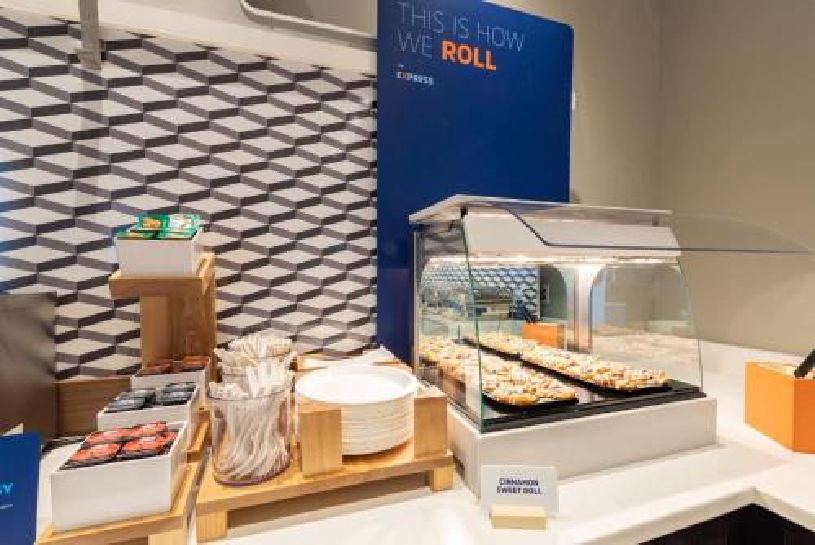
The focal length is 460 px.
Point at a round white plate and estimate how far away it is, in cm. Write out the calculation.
Location: (365, 403)
Edge pixels: (302, 377), (411, 425)
Span in the image = √((411 - 302)² + (425 - 377)²) = 119 px
True span ≈ 21.1 cm
Distance = focal length · true span / span in the image = 460 · 21.1 / 119 = 81.6 cm
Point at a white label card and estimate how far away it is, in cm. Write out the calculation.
Location: (520, 487)
Edge pixels: (481, 483), (556, 490)
Span in the image = √((556 - 481)² + (490 - 483)²) = 75 px
True span ≈ 12.1 cm
Distance = focal length · true span / span in the image = 460 · 12.1 / 75 = 74.2 cm
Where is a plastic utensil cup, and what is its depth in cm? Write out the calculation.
Location: (250, 436)
Edge pixels: (227, 483), (287, 381)
Span in the image = √((287 - 227)² + (483 - 381)²) = 118 px
True span ≈ 18.8 cm
Distance = focal length · true span / span in the image = 460 · 18.8 / 118 = 73.3 cm
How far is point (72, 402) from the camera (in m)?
0.980
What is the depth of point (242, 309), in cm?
113.4
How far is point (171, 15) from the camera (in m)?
1.035
